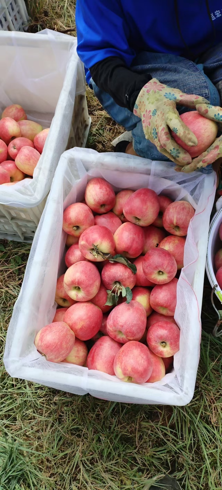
width (the white plastic crate located at (x=53, y=266)) (cm) = 35
the floral pattern glove located at (x=166, y=118) measured width (cm) = 13
width (the apple located at (x=199, y=132)) (cm) = 9
depth to the pile of apple located at (x=119, y=283) (cm) = 88
